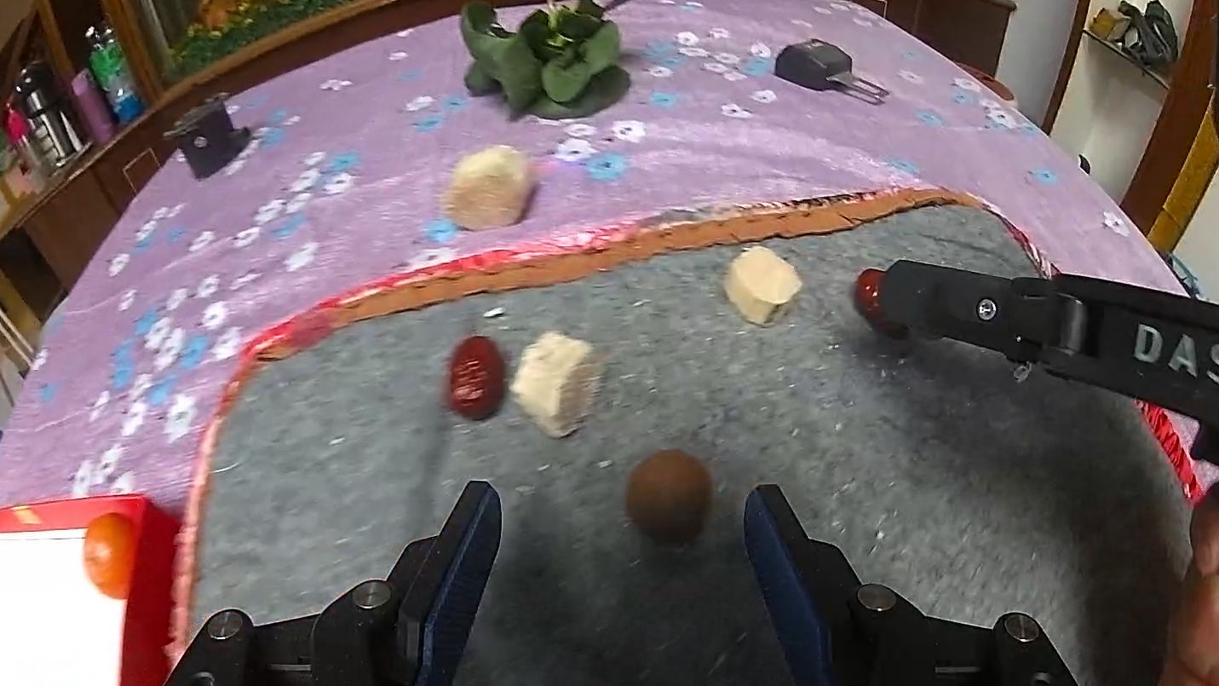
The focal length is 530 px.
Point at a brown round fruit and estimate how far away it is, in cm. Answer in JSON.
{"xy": [669, 506], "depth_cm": 13.1}
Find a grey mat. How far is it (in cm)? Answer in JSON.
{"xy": [925, 496], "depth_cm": 14.6}
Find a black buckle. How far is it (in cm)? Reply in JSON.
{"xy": [823, 66], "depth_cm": 31.7}
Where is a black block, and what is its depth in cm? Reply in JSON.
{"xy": [209, 138], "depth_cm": 33.0}
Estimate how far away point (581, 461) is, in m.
0.16
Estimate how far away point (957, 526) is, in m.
0.14
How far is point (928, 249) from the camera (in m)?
0.21
